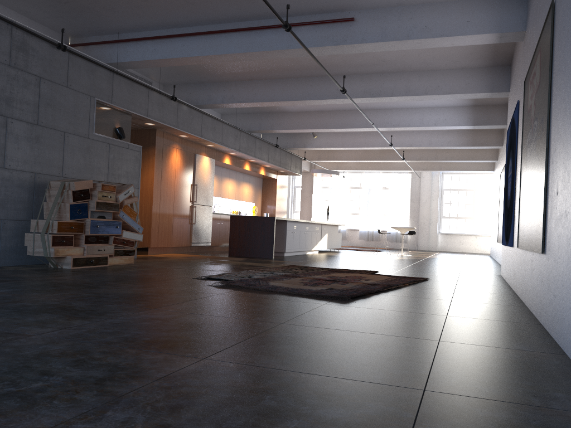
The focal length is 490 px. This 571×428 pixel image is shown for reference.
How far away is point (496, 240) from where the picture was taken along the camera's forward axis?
1640 centimetres

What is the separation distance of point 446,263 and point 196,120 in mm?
7200

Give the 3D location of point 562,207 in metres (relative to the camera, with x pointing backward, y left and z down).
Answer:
(-3.37, -1.75, -0.12)

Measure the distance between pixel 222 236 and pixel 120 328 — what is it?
10568mm

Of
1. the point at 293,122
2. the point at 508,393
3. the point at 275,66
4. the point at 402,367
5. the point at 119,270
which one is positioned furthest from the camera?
the point at 293,122

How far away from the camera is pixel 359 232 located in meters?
24.4

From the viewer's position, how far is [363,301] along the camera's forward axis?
4.90 metres

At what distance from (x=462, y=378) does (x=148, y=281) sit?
4299 millimetres

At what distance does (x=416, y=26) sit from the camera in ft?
23.0

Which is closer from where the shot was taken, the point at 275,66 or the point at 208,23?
the point at 208,23

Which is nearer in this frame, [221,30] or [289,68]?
[221,30]

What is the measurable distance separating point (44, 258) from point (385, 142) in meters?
11.1

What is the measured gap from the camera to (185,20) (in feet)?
26.1

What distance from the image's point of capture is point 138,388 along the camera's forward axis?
2030 millimetres

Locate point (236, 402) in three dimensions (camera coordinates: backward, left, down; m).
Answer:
(-1.92, 0.27, 0.69)

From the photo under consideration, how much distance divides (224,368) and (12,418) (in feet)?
3.06

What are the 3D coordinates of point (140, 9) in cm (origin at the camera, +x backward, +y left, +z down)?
(-760, 256, -332)

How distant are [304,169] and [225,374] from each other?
19775 millimetres

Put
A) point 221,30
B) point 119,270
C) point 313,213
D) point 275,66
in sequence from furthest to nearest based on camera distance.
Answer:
1. point 313,213
2. point 275,66
3. point 221,30
4. point 119,270

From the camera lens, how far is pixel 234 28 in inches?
312

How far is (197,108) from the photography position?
36.9 feet

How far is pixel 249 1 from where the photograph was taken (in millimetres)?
7187

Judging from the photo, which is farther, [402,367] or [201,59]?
[201,59]
